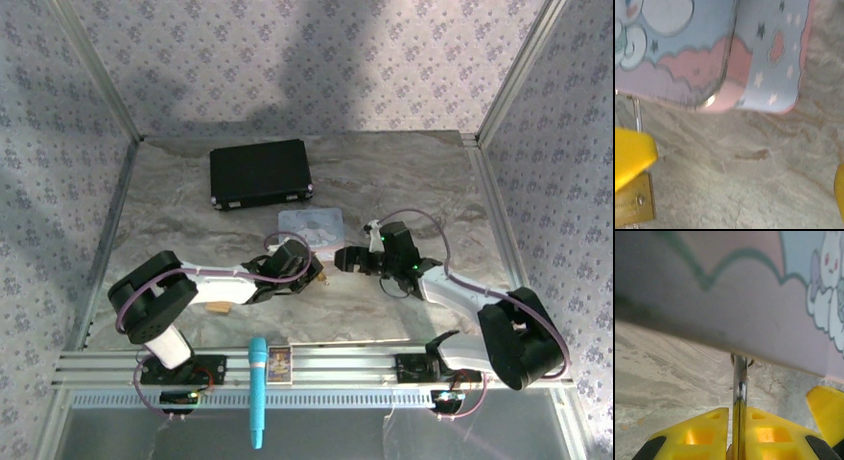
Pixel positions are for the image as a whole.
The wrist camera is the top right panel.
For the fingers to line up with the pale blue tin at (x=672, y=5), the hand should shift 0.8 inches to the left.
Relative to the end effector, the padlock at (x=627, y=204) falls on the left.
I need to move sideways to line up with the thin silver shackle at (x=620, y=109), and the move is 3.7 inches to the left.
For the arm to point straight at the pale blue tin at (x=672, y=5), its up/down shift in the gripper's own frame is 2.1 inches up.
